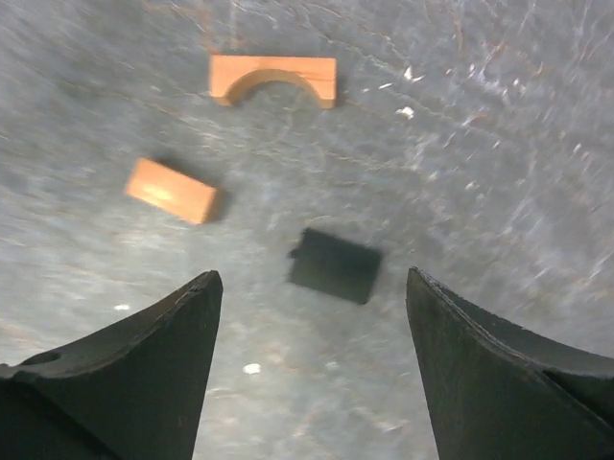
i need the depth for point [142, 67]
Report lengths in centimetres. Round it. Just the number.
27

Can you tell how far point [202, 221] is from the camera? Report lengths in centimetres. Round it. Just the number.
26

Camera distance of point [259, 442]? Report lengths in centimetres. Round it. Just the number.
29

